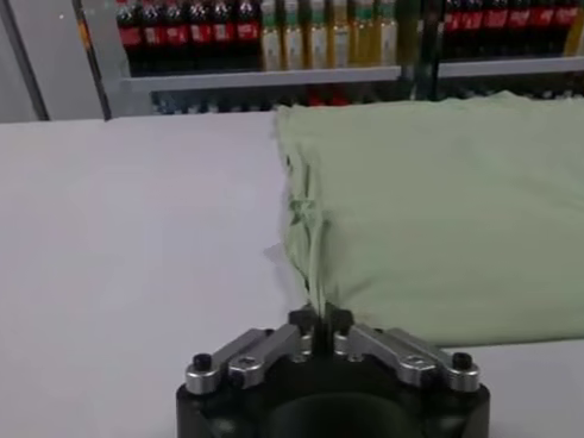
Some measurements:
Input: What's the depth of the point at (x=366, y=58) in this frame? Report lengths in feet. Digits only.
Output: 4.0
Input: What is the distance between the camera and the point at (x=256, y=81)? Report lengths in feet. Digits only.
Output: 4.0
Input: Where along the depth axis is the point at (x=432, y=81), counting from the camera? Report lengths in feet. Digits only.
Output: 3.8
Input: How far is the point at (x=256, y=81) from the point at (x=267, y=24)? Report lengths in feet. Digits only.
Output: 0.5
